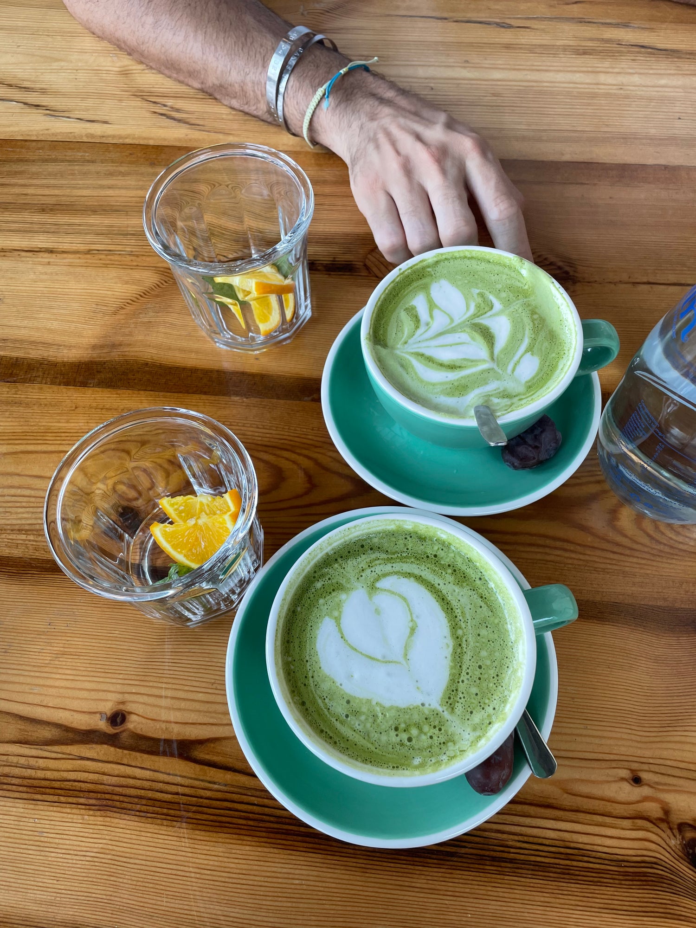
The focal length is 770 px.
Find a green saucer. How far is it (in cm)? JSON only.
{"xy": [320, 778], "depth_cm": 32.1}
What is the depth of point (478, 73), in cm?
50.5
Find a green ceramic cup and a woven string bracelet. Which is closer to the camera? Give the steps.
Green ceramic cup: at (527, 610), depth ≈ 31.1 cm
Woven string bracelet: at (325, 93), depth ≈ 47.1 cm
Comparison: 31.1 < 47.1
Answer: green ceramic cup
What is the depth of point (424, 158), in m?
0.451
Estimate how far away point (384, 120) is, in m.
0.472
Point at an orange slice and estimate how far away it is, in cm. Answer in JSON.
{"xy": [193, 537], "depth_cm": 35.5}
